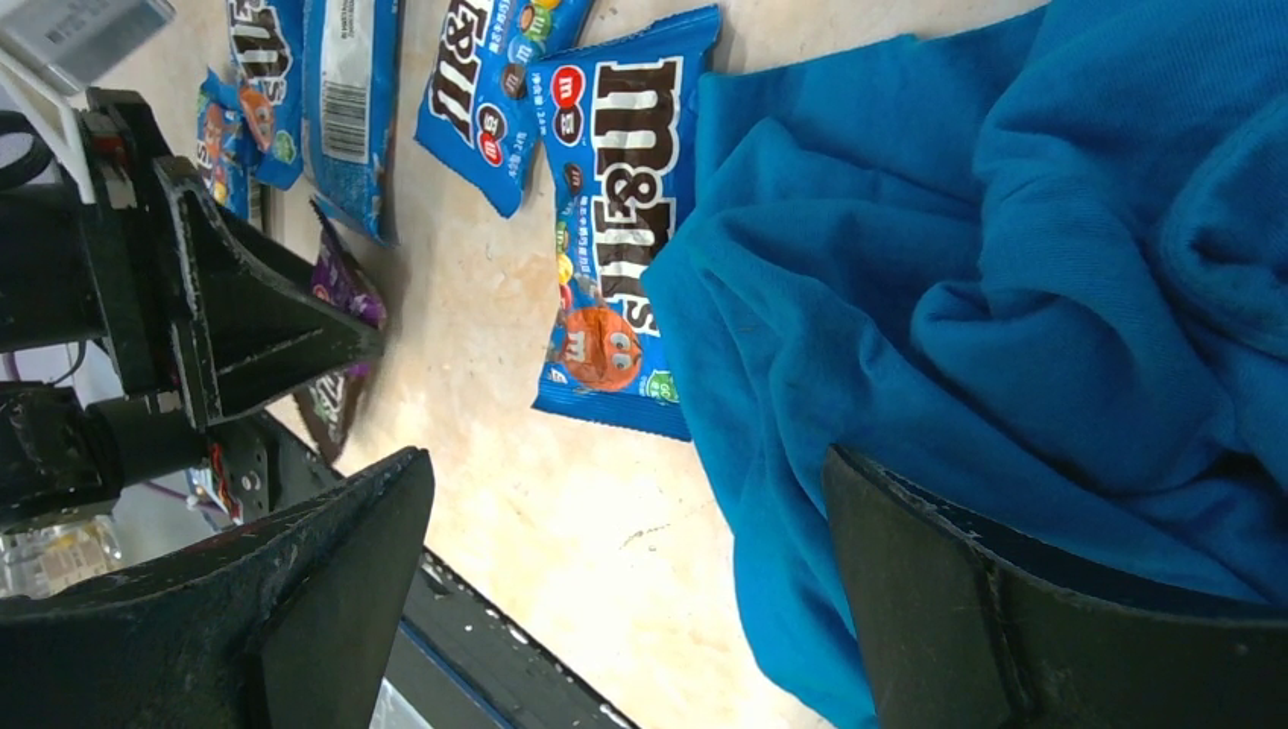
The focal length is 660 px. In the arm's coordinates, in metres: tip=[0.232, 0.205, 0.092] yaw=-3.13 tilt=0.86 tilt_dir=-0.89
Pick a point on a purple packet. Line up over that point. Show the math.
Purple packet: pixel (342, 287)
Spot straight below the gripper: (736, 405)
Offset right in the image: about -0.211 m
Offset up in the image: about 0.020 m
Image right, in the arm's axes = (cos(yaw), sin(yaw)) = (cos(-3.13), sin(-3.13)) = (-1.000, -0.012)
Image up, in the arm's axes = (-sin(yaw), cos(yaw)) = (0.012, -1.000)
Move = offset right * image right + offset up * image up = -0.211 * (-1.000, -0.012) + 0.020 * (0.012, -1.000) = (0.211, -0.017) m
New position = tip + move = (0.232, 0.205) + (0.211, -0.017) = (0.443, 0.188) m
Length of the move = sqrt(0.211^2 + (-0.017)^2) = 0.212 m
Lined up already (within 0.02 m)? 0.212 >= 0.02, so no
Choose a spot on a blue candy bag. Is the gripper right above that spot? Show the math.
Blue candy bag: pixel (614, 90)
Spot straight below the gripper: (736, 405)
Offset right in the image: about -0.045 m
Offset up in the image: about 0.091 m
Image right, in the arm's axes = (cos(yaw), sin(yaw)) = (cos(-3.13), sin(-3.13)) = (-1.000, -0.012)
Image up, in the arm's axes = (-sin(yaw), cos(yaw)) = (0.012, -1.000)
Move = offset right * image right + offset up * image up = -0.045 * (-1.000, -0.012) + 0.091 * (0.012, -1.000) = (0.046, -0.090) m
New position = tip + move = (0.232, 0.205) + (0.046, -0.090) = (0.278, 0.115) m
Length of the move = sqrt(0.046^2 + (-0.090)^2) = 0.101 m
Lined up (within 0.02 m)? 0.101 >= 0.02, so no
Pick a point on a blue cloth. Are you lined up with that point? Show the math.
Blue cloth: pixel (963, 281)
Spot straight below the gripper: (736, 405)
Offset right in the image: about 0.060 m
Offset up in the image: about 0.041 m
Image right, in the arm's axes = (cos(yaw), sin(yaw)) = (cos(-3.13), sin(-3.13)) = (-1.000, -0.012)
Image up, in the arm's axes = (-sin(yaw), cos(yaw)) = (0.012, -1.000)
Move = offset right * image right + offset up * image up = 0.060 * (-1.000, -0.012) + 0.041 * (0.012, -1.000) = (-0.060, -0.042) m
New position = tip + move = (0.232, 0.205) + (-0.060, -0.042) = (0.172, 0.163) m
Length of the move = sqrt((-0.060)^2 + (-0.042)^2) = 0.073 m
Lined up (within 0.02 m)? 0.073 >= 0.02, so no
